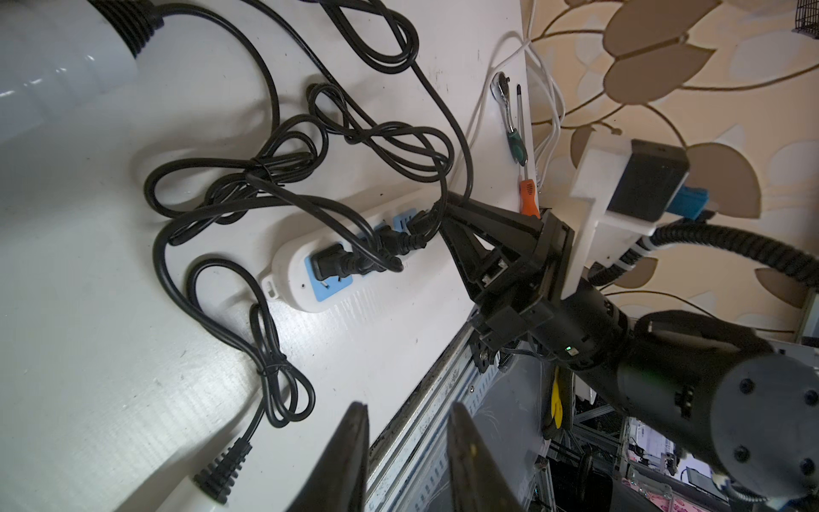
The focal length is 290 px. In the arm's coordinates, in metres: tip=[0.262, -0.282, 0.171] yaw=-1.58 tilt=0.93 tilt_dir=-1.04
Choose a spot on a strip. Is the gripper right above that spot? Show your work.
Strip: at (292, 271)
Spot straight below the gripper: (240, 328)
Offset right in the picture ≈ 0.023 m
Offset up in the picture ≈ 0.037 m
Picture right, in the arm's axes = (cos(yaw), sin(yaw)) = (cos(-1.58), sin(-1.58)) = (-0.009, -1.000)
Picture up, in the arm's axes = (-sin(yaw), cos(yaw)) = (1.000, -0.009)
Move = offset right · picture right + offset up · picture up = 0.023 · (-0.009, -1.000) + 0.037 · (1.000, -0.009) = (0.037, -0.023) m
New position = tip + move = (0.262, -0.282) + (0.037, -0.023) = (0.299, -0.305) m
Length of the move = √(0.037² + (-0.023)²) = 0.044 m
Lined up (within 0.02 m)? 0.044 ≥ 0.02, so no
